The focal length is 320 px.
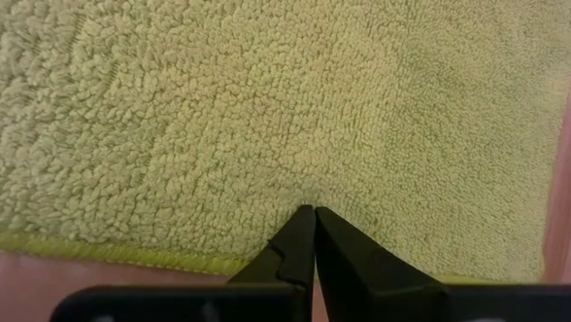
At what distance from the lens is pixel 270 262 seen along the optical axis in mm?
66

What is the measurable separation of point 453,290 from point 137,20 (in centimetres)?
8.2

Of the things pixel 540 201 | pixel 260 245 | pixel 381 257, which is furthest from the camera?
pixel 540 201

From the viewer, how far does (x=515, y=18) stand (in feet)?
0.476

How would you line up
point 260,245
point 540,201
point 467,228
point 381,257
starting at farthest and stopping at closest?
point 540,201 > point 467,228 > point 260,245 > point 381,257

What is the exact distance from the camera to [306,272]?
0.204ft

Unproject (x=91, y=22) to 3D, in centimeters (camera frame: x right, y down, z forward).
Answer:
(-4.3, -3.1, 6.9)

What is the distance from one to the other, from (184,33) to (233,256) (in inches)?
2.41

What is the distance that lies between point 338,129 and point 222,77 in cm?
4.1

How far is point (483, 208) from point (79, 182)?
16.0 centimetres

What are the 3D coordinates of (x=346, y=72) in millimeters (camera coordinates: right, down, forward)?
(20, -29, 104)

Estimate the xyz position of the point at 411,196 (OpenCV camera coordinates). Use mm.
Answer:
(49, 14, 123)

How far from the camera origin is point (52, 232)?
0.226 feet

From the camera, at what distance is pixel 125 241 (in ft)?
0.250

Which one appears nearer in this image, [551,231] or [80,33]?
[80,33]

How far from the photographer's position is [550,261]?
0.184 m

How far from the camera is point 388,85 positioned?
114mm

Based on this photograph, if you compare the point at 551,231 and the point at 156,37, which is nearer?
the point at 156,37

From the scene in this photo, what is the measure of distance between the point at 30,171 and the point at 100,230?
19 mm

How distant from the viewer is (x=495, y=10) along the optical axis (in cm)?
13.9

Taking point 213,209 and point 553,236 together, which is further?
point 553,236

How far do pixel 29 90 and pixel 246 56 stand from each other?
5.0 cm

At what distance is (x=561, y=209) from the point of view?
0.185 m
